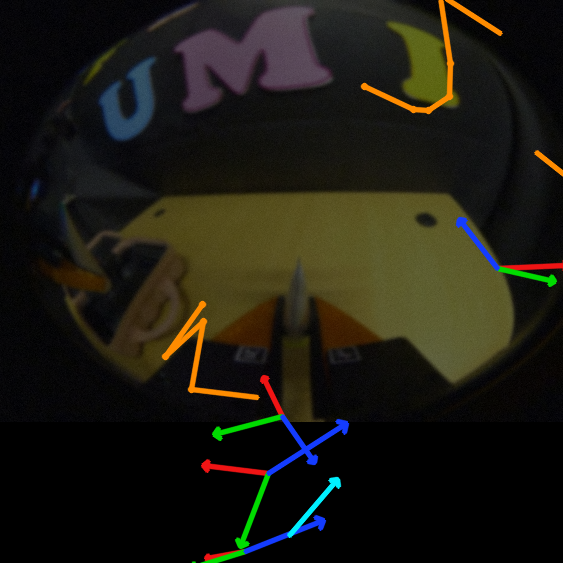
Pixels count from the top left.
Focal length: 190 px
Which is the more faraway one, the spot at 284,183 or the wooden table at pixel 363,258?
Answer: The spot at 284,183.
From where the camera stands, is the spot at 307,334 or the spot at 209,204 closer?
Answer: The spot at 307,334.
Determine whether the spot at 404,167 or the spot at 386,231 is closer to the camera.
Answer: The spot at 386,231.
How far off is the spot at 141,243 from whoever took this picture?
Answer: 354 mm.
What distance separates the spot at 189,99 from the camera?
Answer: 353 mm.
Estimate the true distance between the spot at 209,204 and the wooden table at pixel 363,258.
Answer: 475 mm.
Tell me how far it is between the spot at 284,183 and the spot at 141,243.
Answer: 421 mm.
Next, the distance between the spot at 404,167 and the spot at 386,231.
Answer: 203 mm.
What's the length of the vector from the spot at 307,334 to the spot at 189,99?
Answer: 545 mm.
